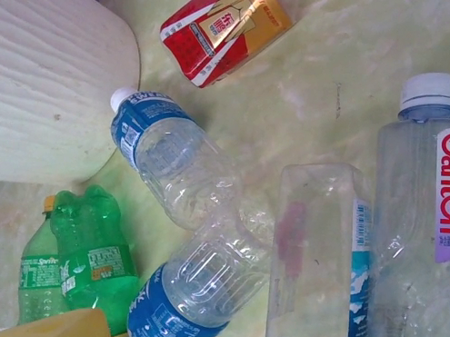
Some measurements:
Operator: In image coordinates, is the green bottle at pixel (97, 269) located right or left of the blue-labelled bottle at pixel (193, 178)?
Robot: left
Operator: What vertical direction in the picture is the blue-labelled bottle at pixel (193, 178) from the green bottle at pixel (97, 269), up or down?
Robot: up
